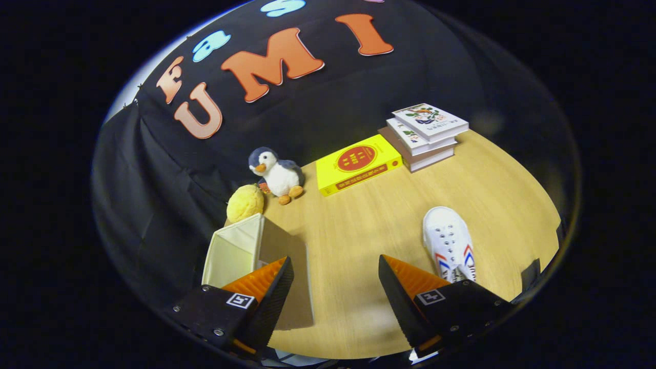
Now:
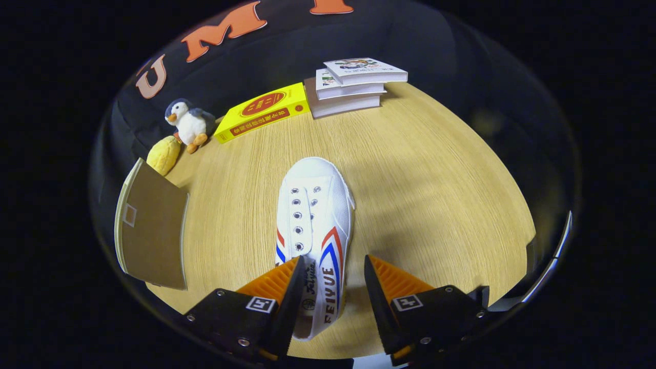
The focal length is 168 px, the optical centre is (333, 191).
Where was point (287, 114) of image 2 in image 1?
[385, 168]
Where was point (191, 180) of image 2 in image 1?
[302, 230]
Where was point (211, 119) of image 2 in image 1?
[299, 170]
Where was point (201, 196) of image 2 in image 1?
[326, 245]
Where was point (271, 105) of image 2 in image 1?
[370, 161]
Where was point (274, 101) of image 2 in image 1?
[369, 157]
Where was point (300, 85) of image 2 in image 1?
[381, 138]
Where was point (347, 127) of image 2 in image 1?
[441, 178]
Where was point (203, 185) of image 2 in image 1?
[323, 235]
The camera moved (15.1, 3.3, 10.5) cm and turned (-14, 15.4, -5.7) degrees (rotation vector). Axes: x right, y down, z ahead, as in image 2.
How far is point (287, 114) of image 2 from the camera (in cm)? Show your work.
Same point in image 1: (385, 168)
Lens distortion: too large to triangulate
Depth: about 35.7 cm
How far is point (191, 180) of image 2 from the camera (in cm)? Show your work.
Same point in image 1: (302, 230)
Lens distortion: too large to triangulate
Depth: about 31.6 cm
